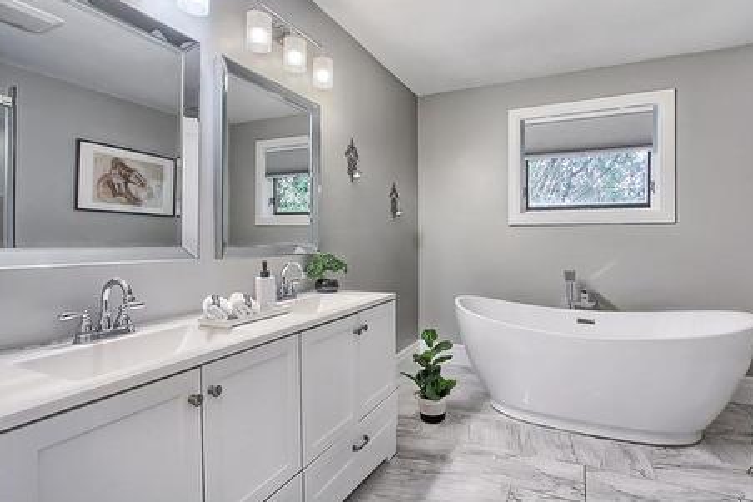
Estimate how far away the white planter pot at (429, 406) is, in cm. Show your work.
Opposite edges: (418, 408), (446, 408)
True size ≈ 17.0 cm
Size in pixels = 446 - 418 = 28 px
Focal length ≈ 390 px
Distance from the camera = focal length · true size / size in pixels = 390 · 17.0 / 28 = 236.8 cm
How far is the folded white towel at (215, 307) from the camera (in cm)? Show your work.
Opposite edges: (202, 308), (232, 308)
True size ≈ 10.1 cm
Size in pixels = 232 - 202 = 30 px
Distance from the camera = focal length · true size / size in pixels = 390 · 10.1 / 30 = 131.3 cm
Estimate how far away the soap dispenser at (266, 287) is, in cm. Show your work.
Opposite edges: (264, 259), (265, 309)
True size ≈ 19.5 cm
Size in pixels = √((265 - 264)² + (309 - 259)²) = 50 px
Distance from the camera = focal length · true size / size in pixels = 390 · 19.5 / 50 = 152.1 cm
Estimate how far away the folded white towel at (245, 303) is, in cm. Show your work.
Opposite edges: (228, 305), (259, 305)
True size ≈ 10.5 cm
Size in pixels = 259 - 228 = 31 px
Distance from the camera = focal length · true size / size in pixels = 390 · 10.5 / 31 = 132.1 cm
